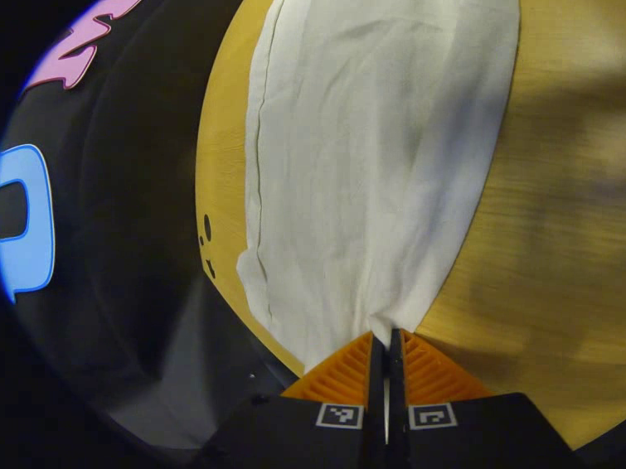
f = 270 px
<question>Tell me the distance from the viewpoint to the wooden table near (605, 187). I need it in cm. Say it as you would aloud.</question>
<answer>four centimetres</answer>
<question>From the viewpoint of this shot, is the white trousers near (372, 129) under 24 centimetres away? Return a boolean.</question>
<answer>true</answer>
<question>How far from the white trousers near (372, 129) is the surface at (491, 352) in cm? Say it as you would aloud.</question>
<answer>fourteen centimetres</answer>
<question>Give an estimate of the distance between the wooden table near (605, 187) and the surface at (176, 286). I need it in cm. Say it as you would aloud.</question>
<answer>seventy-two centimetres</answer>
<question>Which has the larger depth value, the surface at (583, 137) or the surface at (523, 316)?</question>
<answer>the surface at (523, 316)</answer>
